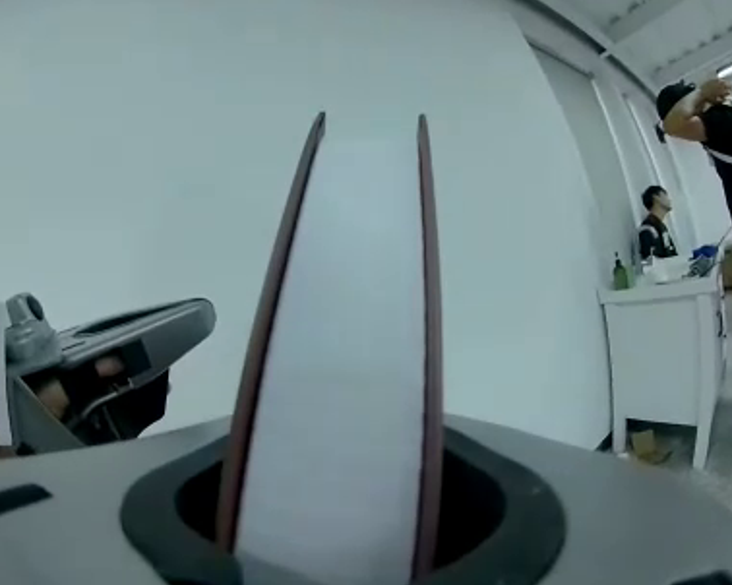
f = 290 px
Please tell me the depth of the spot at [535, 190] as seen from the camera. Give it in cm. 106.8
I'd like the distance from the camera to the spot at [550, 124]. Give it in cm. 120.1
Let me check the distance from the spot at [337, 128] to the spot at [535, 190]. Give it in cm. 84.3
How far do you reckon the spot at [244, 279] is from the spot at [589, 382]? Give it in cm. 145.9
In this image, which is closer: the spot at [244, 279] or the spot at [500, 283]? spot at [244, 279]
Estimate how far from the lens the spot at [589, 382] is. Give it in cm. 115.9
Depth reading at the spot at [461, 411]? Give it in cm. 83.5
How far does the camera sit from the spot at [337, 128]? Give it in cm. 72.2
